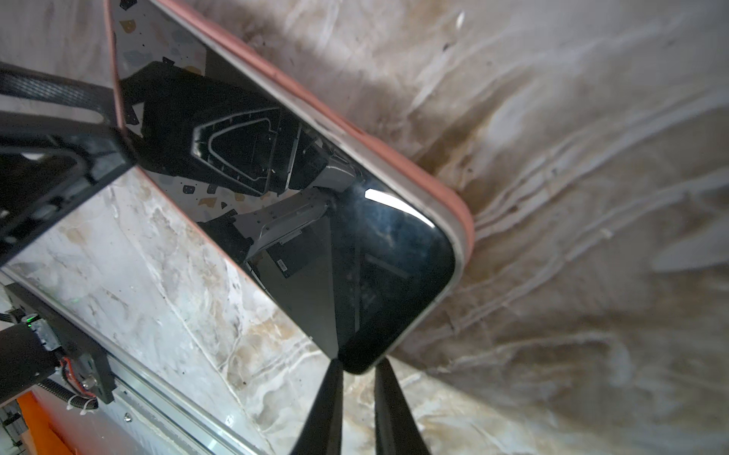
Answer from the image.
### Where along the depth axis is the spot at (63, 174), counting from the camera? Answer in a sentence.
The spot at (63, 174) is at a depth of 0.089 m.

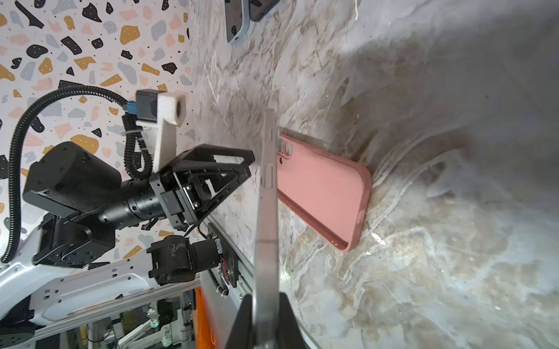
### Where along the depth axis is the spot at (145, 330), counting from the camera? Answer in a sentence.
The spot at (145, 330) is at a depth of 1.197 m.

